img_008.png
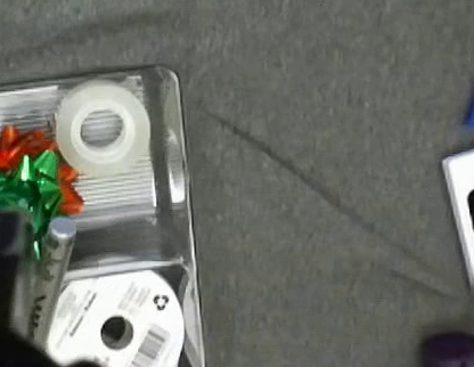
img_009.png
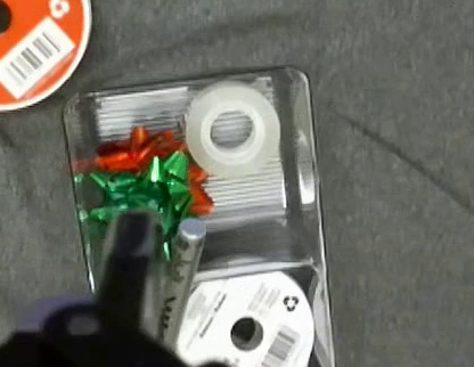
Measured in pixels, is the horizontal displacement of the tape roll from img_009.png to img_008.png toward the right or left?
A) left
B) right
A)
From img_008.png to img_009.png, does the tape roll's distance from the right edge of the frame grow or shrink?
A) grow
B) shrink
B)
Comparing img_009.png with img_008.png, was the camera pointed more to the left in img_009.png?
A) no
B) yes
B)
